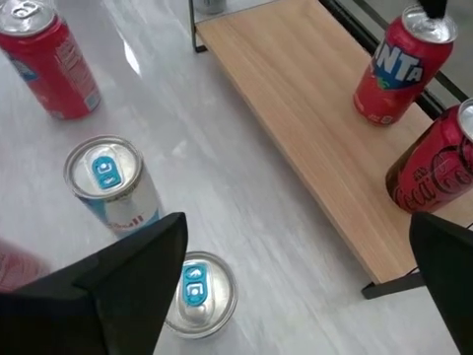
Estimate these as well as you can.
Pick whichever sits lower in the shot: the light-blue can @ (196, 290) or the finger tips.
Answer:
the light-blue can @ (196, 290)
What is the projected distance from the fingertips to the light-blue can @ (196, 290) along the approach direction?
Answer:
68 mm
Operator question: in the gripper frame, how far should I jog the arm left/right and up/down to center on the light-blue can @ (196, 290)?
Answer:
59 mm to the left, 83 mm down
